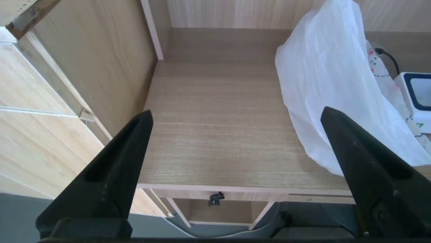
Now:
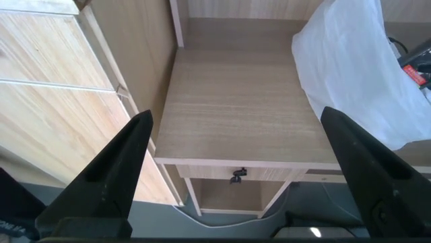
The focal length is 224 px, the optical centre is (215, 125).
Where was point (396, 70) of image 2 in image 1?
[375, 93]
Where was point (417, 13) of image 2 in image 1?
[407, 23]
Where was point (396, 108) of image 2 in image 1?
[377, 133]
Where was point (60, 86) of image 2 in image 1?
[20, 110]
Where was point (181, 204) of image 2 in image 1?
[170, 215]
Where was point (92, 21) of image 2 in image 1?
[38, 47]
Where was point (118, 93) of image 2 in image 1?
[81, 118]
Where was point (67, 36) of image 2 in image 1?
[11, 63]
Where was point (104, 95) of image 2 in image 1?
[67, 119]
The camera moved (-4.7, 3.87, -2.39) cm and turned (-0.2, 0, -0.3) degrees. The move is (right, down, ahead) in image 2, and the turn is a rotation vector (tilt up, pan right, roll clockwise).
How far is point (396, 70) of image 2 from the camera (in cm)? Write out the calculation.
Match in image 1: (375, 93)
Lens distortion: small
Without the rotation = (375, 93) rotated by (0.2, 0, 0.3) degrees = (375, 93)
Disparity in y = 93 − 70 = 23 px
Pixels from centre = 93 − 125 = -32 px
Depth = (focal length × move down − pixels from centre × move ahead) / disparity = (224 × 3.87 − (-32) × (-2.39)) / 23 = (866.88 − 76.48) / 23 = 790.4 / 23 = 34.4 cm
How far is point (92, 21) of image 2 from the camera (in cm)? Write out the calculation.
Match in image 1: (38, 47)
Lens distortion: small
Without the rotation = (38, 47) rotated by (0.2, 0, 0.3) degrees = (38, 45)
Disparity in x = 38 − 92 = -54 px
Pixels from centre = 38 − 215 = -177 px
Depth = (focal length × move right − pixels from centre × move ahead) / disparity = (224 × (-4.7) − (-177) × (-2.39)) / (-54) = (-1052.8 − 423.03) / (-54) = -1475.83 / (-54) = 27.3 cm
